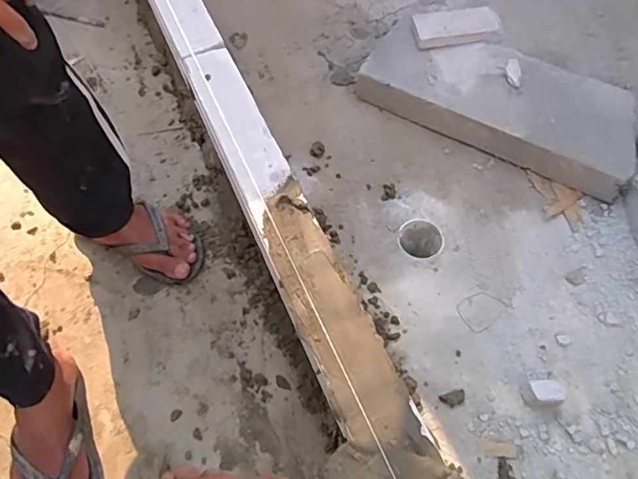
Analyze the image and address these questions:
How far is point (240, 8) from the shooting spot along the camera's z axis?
3.979 feet

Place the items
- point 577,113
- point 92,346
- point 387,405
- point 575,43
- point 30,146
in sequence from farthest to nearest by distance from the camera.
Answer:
point 575,43, point 577,113, point 92,346, point 30,146, point 387,405

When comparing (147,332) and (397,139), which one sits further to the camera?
(397,139)

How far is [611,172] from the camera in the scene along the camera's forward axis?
0.87 m

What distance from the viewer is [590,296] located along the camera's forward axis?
827 mm

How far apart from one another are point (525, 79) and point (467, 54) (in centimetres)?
12.3

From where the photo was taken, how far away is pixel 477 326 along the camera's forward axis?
811 mm

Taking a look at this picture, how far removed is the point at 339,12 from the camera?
3.883 feet

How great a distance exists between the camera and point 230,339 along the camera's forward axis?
0.83 m

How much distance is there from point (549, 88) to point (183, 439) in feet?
2.85

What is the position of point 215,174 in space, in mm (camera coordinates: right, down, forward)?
(-195, -122, 983)

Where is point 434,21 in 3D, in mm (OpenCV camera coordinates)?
(229, -431, 1024)

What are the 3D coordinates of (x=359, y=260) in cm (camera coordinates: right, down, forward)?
(6.9, 3.5, 88.5)

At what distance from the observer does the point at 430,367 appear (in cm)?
78.6

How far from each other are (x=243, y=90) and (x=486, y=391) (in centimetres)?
57.7

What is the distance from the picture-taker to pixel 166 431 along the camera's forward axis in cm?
76.4

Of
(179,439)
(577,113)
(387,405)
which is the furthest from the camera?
(577,113)

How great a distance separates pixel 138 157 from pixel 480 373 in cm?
73.1

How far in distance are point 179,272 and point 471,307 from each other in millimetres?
482

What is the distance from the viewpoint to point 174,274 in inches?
34.36

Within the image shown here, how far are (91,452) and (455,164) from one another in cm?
76.7

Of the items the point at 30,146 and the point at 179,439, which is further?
the point at 179,439
